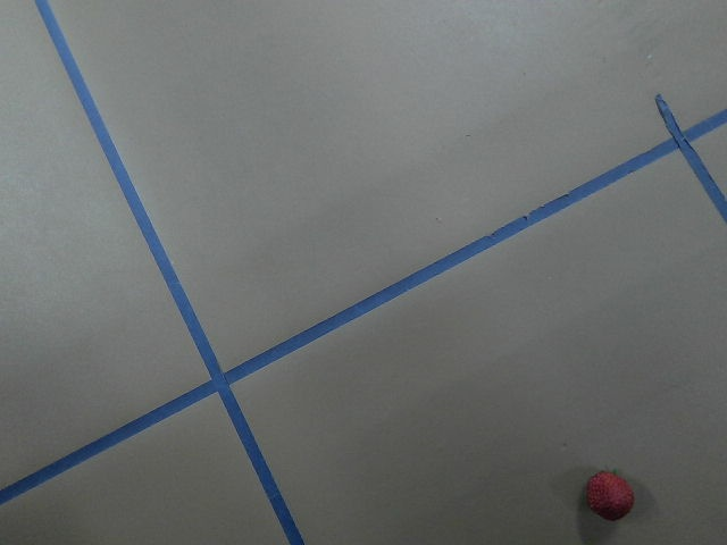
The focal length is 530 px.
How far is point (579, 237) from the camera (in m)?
0.41
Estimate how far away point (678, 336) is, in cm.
39.3
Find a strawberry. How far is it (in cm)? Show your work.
Location: (609, 493)
Edge pixels: (598, 512), (621, 477)
Span in pixels = sqrt((621 - 598)^2 + (512 - 477)^2) = 42 px
Physical span ≈ 2.9 cm
Distance = focal length * physical span / span in pixels = 530 * 2.9 / 42 = 36.6 cm
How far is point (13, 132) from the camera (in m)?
0.44
